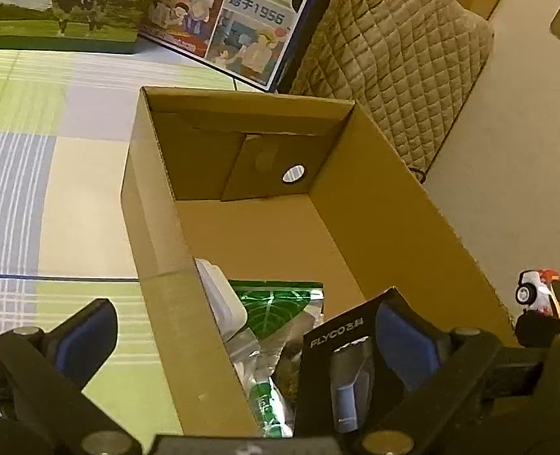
The distance between the lens and pixel [533, 286] is 0.226 metres.
When pixel [35, 143] and pixel [166, 405] are compared by distance to the camera, the closer is pixel [166, 405].
Weighing pixel [542, 185] against pixel [206, 344] for camera distance, the nearer is pixel [206, 344].
Along the camera's viewing axis, pixel [497, 8] is 0.832 metres out.
As far as I can tell, pixel [164, 239] is 0.303 metres from the camera.
Going straight from pixel [35, 143] to pixel [206, 344] covers 0.314 metres.
The estimated distance from pixel [533, 286] to pixel [497, 8] is 0.829 metres.
Going straight from pixel [542, 185] to pixel [164, 239] covers 0.733 metres.
